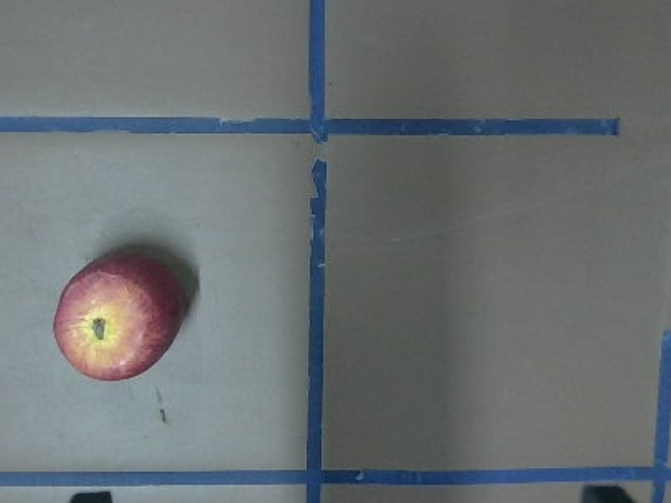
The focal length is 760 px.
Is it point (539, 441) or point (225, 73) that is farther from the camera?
point (539, 441)

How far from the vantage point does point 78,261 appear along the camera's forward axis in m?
0.487

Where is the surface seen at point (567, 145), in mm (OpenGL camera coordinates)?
(150, 68, -504)

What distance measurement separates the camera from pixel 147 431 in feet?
1.669

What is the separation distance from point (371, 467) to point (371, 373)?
0.216 feet

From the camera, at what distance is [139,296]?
439mm

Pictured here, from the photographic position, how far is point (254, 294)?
0.501 meters

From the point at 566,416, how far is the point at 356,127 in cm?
24.2

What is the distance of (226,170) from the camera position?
48.7cm

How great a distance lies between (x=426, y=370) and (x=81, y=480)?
0.243 metres

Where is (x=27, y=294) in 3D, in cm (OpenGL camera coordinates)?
(-20.1, -2.8, -48.7)

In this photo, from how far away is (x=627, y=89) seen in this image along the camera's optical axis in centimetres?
50.2

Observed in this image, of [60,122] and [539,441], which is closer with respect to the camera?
[60,122]

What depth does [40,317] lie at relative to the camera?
49.0cm

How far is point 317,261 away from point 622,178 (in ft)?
0.675

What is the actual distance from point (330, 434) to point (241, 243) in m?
0.143

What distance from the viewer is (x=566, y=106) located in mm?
500

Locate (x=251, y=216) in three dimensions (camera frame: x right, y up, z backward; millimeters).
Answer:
(-55, 22, -493)

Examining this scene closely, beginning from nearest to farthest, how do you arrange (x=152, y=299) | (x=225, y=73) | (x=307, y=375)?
(x=152, y=299), (x=225, y=73), (x=307, y=375)

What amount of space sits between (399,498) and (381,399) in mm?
72

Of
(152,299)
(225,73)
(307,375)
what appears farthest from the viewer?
(307,375)

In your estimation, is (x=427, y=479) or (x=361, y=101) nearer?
(x=361, y=101)

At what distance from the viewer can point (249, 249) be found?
496mm
